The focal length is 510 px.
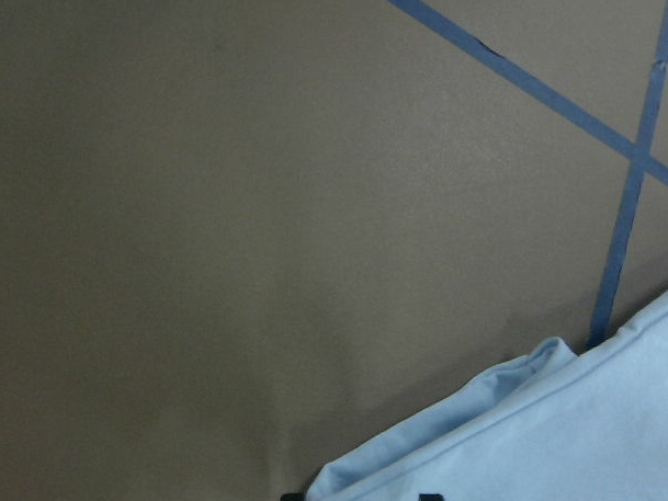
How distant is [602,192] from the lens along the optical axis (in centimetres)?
24.2

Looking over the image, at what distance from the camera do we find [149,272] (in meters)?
0.169

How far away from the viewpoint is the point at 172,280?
17.1 cm

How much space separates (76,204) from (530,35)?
214 millimetres

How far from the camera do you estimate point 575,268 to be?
0.228 meters

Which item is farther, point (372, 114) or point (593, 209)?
point (593, 209)

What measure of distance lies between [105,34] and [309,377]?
0.141 meters

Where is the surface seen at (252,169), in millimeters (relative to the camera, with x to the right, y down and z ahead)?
(-30, -30, 187)

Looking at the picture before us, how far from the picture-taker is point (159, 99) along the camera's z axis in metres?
0.180

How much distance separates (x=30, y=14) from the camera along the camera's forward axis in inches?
6.73

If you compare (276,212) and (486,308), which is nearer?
(276,212)

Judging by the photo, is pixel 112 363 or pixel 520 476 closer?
pixel 112 363

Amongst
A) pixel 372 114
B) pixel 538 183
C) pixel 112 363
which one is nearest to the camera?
pixel 112 363

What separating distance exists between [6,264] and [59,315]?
0.022 meters

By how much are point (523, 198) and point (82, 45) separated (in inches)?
7.25

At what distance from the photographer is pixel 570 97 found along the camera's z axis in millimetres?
246

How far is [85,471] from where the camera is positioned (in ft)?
0.502

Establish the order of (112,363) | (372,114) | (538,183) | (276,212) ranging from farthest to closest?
(538,183)
(372,114)
(276,212)
(112,363)

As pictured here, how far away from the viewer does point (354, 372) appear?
0.186 metres

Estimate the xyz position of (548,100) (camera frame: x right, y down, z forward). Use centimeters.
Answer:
(10.1, -7.1, 24.1)

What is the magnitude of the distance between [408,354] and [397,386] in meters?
0.013

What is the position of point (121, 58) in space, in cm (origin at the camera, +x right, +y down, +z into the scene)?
(-7.5, -6.8, 17.9)

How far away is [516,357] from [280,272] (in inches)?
4.05
